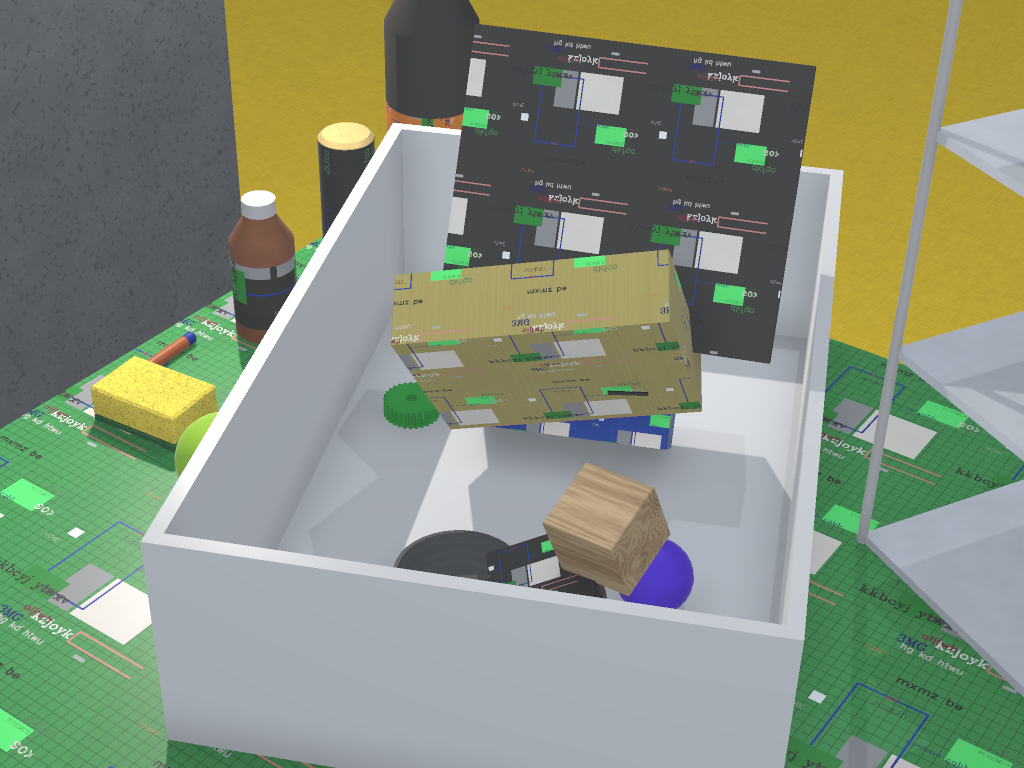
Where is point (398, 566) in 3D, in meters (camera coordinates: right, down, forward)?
(-0.083, 0.133, 1.220)

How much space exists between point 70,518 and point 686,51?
592 millimetres

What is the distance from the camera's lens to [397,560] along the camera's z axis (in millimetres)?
1224

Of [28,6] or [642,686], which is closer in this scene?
[642,686]

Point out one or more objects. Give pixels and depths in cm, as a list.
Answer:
- bottle [260,265]: 146.4 cm
- sponge [152,401]: 137.5 cm

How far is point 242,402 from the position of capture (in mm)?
1144

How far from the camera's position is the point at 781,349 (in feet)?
4.97

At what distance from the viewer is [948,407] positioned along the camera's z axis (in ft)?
4.75

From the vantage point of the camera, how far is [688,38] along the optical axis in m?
4.19

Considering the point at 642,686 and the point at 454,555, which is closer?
the point at 642,686

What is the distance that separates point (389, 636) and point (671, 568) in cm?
25.1

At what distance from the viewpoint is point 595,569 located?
1.12 metres

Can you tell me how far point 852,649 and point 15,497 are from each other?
655 millimetres

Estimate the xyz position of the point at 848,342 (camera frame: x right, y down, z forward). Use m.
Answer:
(0.611, -0.075, 3.041)

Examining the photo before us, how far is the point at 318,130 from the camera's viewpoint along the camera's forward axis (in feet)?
12.21

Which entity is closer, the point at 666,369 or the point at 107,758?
the point at 107,758

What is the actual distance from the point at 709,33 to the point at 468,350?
3.17 meters

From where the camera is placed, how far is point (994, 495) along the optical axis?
1335mm
